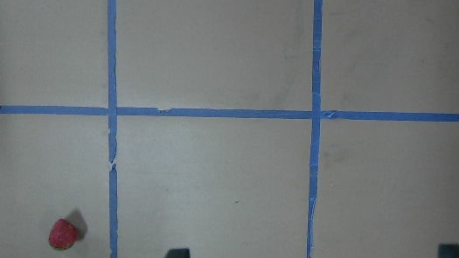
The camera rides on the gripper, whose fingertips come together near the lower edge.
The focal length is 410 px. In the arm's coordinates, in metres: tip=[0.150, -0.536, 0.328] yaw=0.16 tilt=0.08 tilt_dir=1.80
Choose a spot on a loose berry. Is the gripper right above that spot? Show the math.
Loose berry: pixel (62, 233)
Where the gripper would land: (296, 152)
Offset right in the image: about -0.274 m
Offset up in the image: about -0.089 m
Image right, in the arm's axes = (cos(yaw), sin(yaw)) = (cos(0.16), sin(0.16)) = (0.987, 0.159)
Image up, in the arm's axes = (-sin(yaw), cos(yaw)) = (-0.159, 0.987)
Move = offset right * image right + offset up * image up = -0.274 * (0.987, 0.159) + (-0.089) * (-0.159, 0.987) = (-0.256, -0.131) m
New position = tip + move = (0.150, -0.536) + (-0.256, -0.131) = (-0.106, -0.667) m
Length of the move = sqrt((-0.256)^2 + (-0.131)^2) = 0.288 m
Lined up (within 0.02 m)? 0.288 >= 0.02, so no
